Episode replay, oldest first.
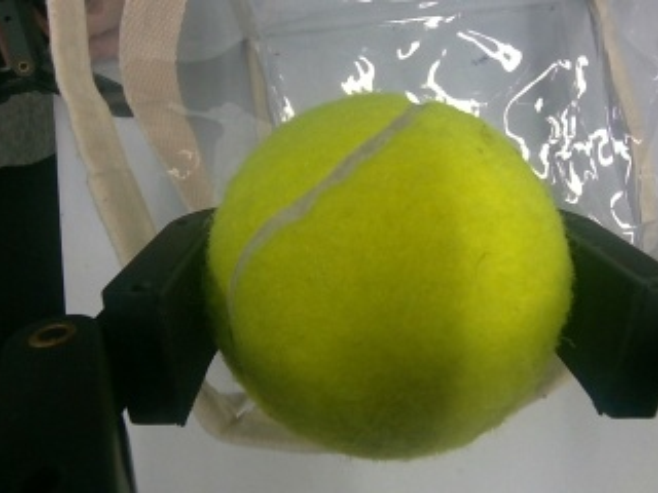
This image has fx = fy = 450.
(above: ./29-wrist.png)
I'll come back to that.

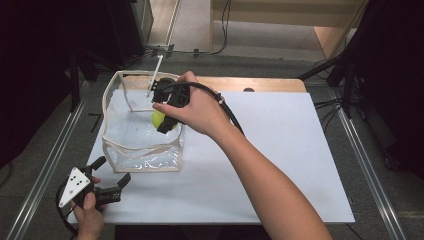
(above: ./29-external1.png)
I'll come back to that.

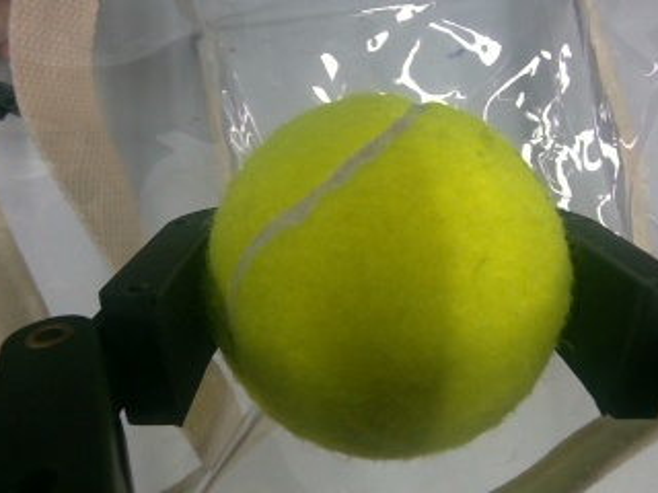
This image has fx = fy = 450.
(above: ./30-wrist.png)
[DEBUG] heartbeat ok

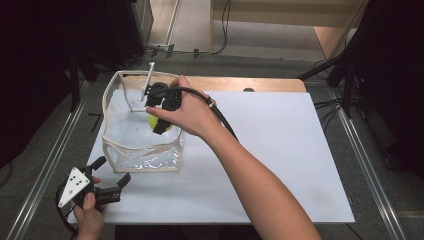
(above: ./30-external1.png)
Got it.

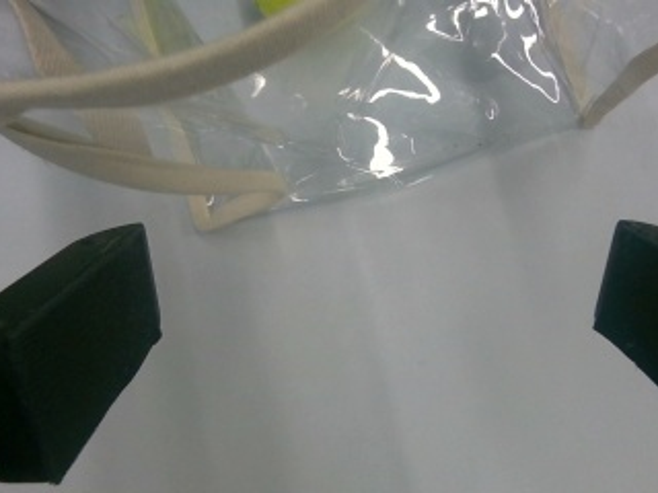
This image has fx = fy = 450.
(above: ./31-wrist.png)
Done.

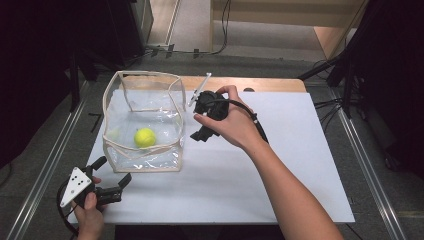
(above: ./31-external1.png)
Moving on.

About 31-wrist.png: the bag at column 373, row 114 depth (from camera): 0.273 meters.
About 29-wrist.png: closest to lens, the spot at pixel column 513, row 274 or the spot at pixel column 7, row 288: The spot at pixel column 513, row 274.
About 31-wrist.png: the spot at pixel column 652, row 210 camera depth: 0.261 meters.
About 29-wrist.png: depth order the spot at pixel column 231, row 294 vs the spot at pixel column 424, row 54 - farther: The spot at pixel column 424, row 54.
